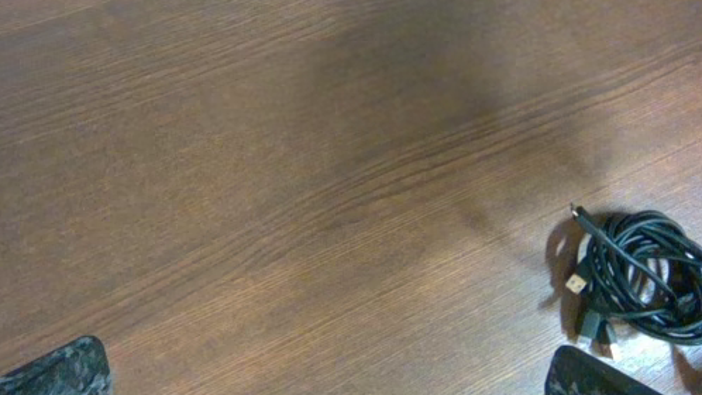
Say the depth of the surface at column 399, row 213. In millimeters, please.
396 millimeters
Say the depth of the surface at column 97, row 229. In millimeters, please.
355 millimeters
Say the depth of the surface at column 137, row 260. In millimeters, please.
354 millimeters
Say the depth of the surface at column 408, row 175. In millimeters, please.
406 millimeters
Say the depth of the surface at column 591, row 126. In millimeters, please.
447 millimeters
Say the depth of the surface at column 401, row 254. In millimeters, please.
387 millimeters
